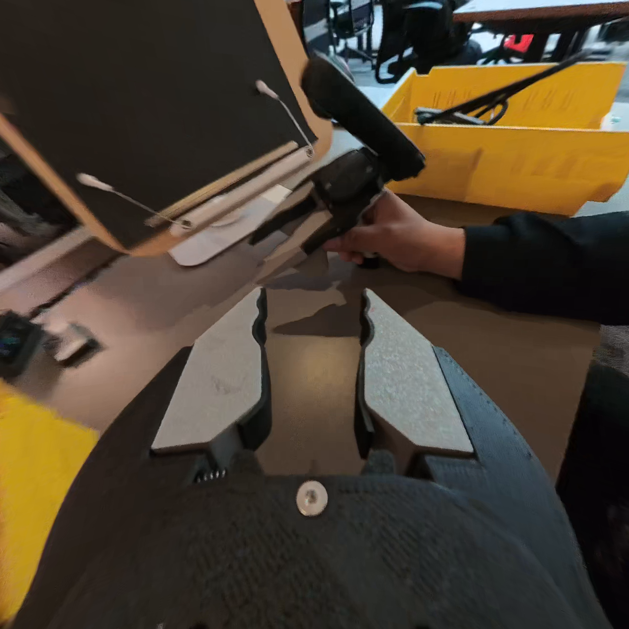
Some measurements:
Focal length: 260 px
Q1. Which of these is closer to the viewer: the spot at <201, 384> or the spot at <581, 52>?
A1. the spot at <201, 384>

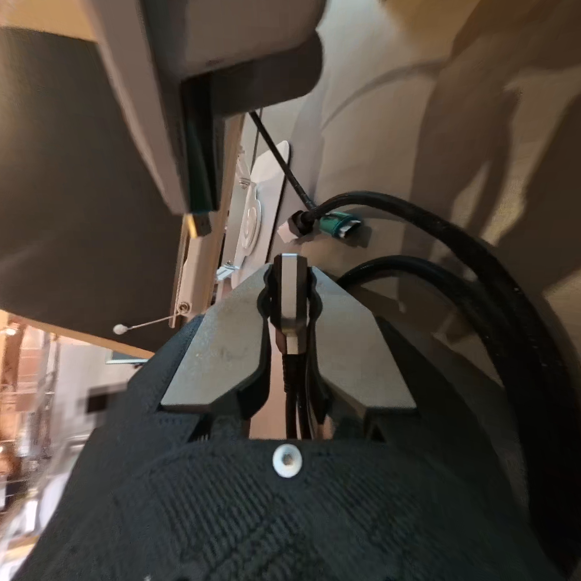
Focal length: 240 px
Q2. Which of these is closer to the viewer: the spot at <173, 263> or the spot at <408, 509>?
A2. the spot at <408, 509>

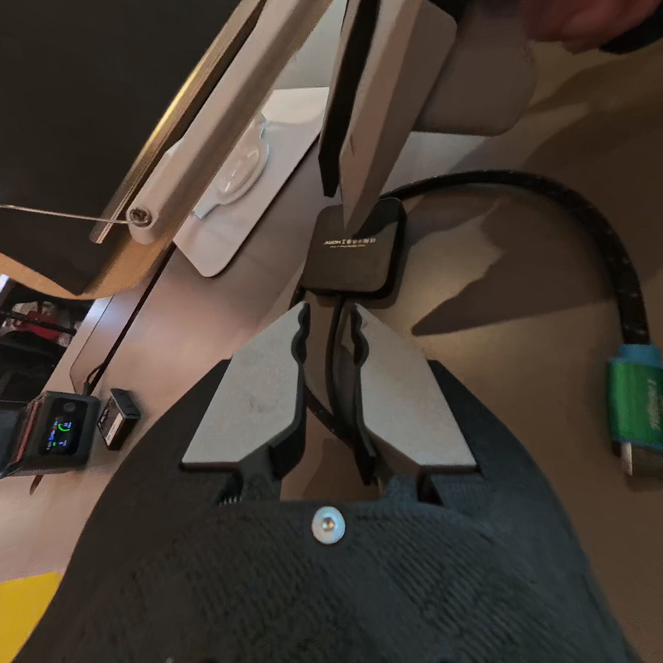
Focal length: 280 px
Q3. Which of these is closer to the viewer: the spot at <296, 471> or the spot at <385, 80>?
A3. the spot at <385, 80>

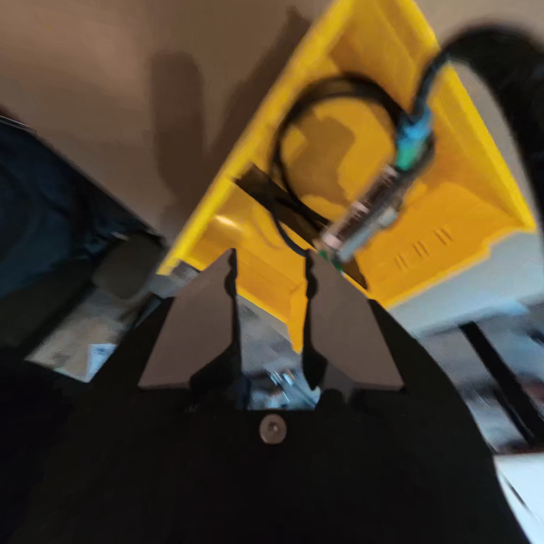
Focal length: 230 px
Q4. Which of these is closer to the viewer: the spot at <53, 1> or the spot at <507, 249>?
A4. the spot at <53, 1>

